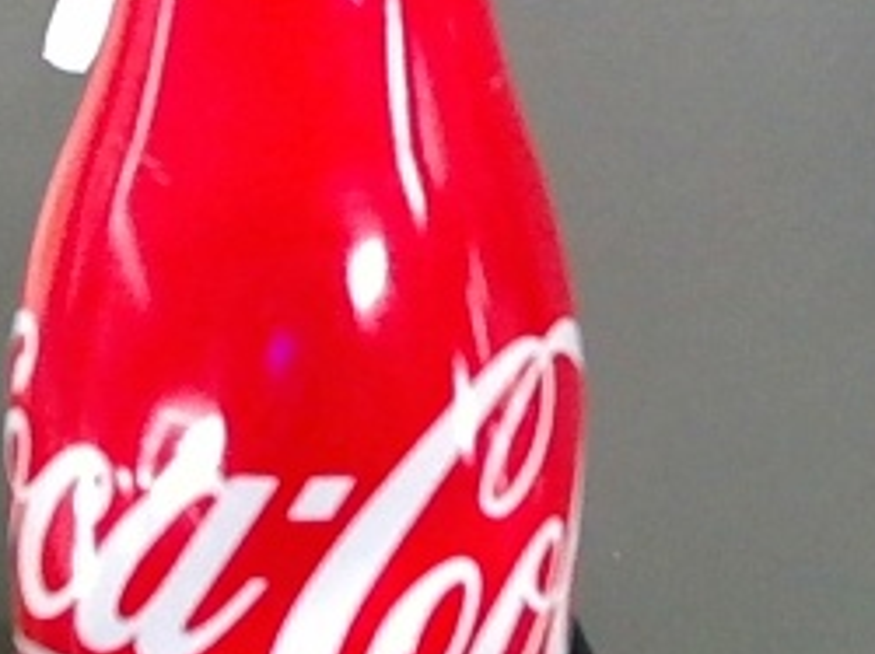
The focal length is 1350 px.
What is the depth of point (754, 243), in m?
0.512
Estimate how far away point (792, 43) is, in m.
0.490
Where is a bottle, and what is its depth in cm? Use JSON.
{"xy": [295, 421], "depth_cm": 9.0}
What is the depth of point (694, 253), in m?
0.510
